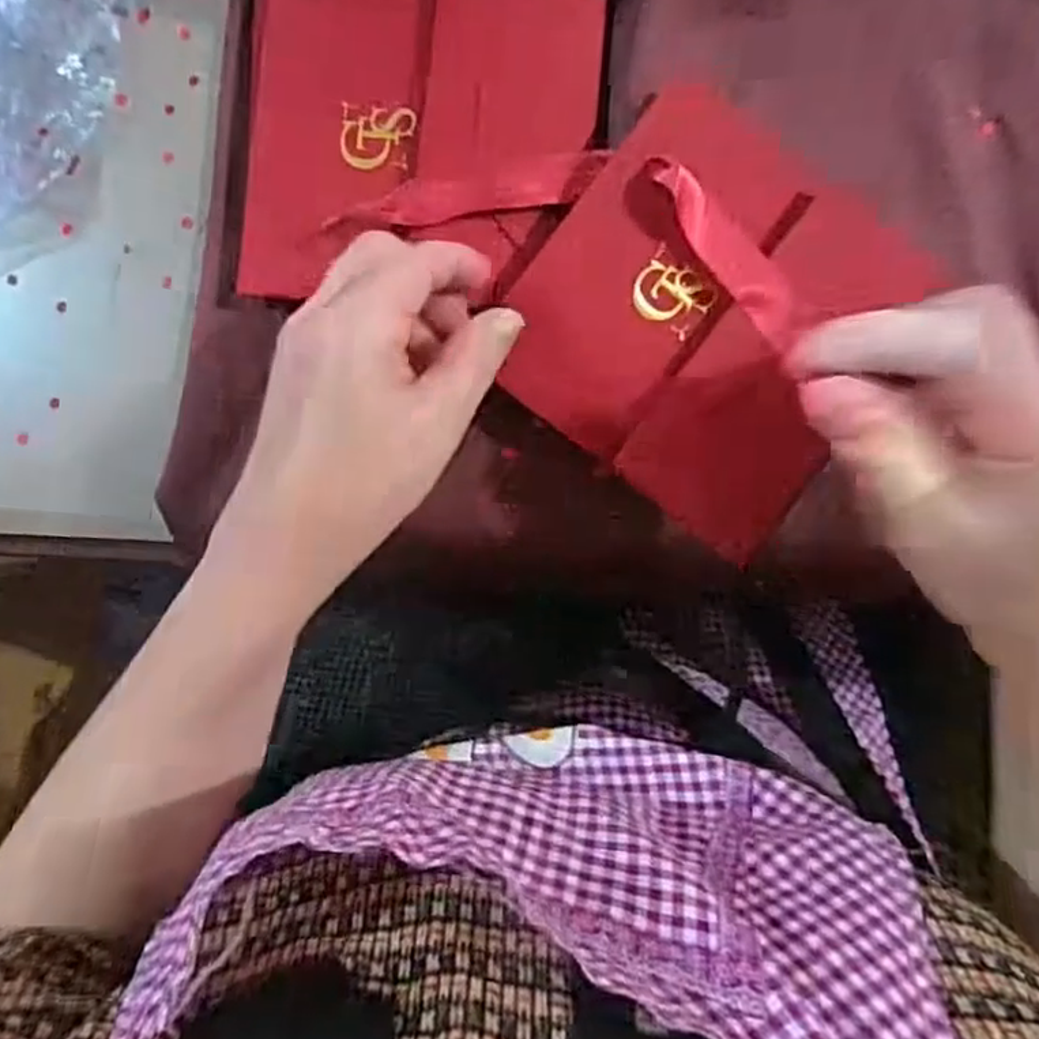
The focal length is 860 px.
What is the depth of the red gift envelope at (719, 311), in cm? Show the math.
Edges: (801, 163), (584, 452)
True size ≈ 13.9 cm
Size in pixels = sqrt((801 - 584)^2 + (452 - 163)^2) = 361 px
Distance from the camera = focal length * true size / size in pixels = 860 * 13.9 / 361 = 33.1 cm
